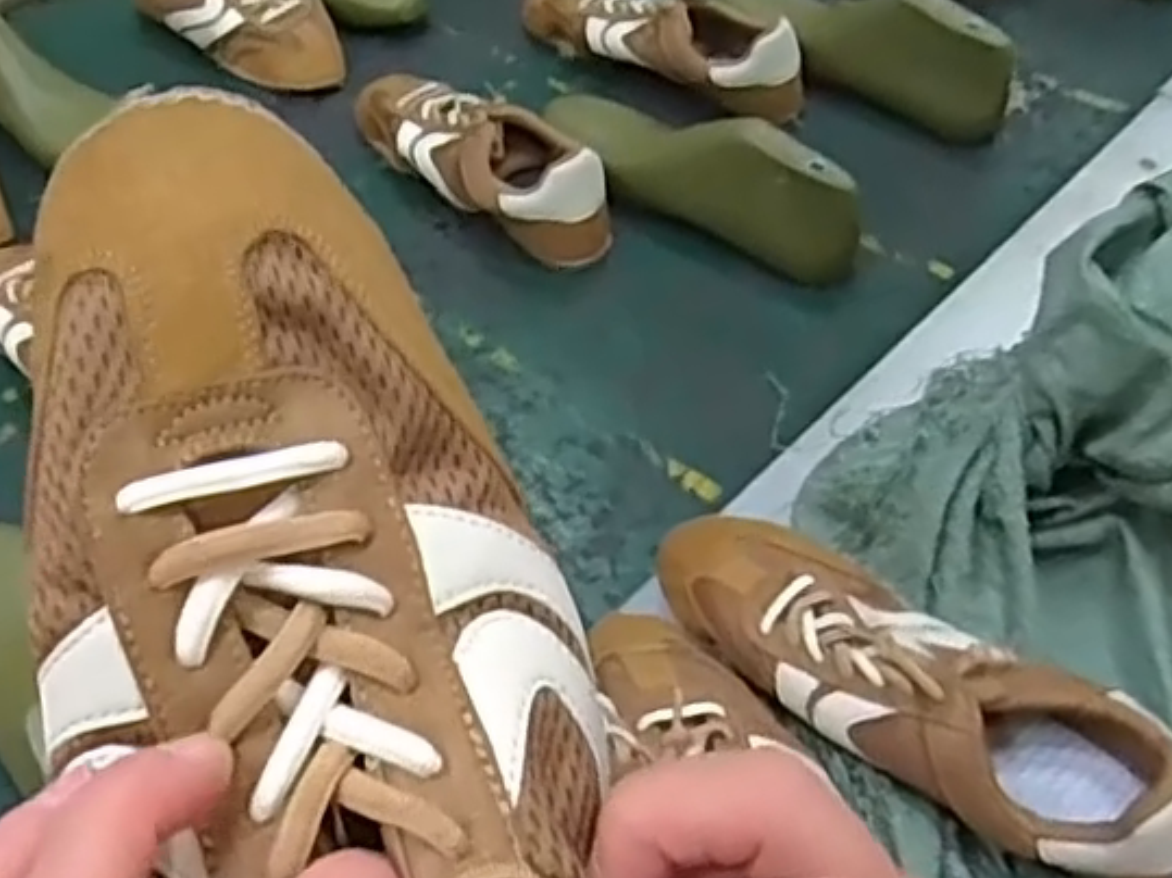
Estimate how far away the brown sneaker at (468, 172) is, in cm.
94.9
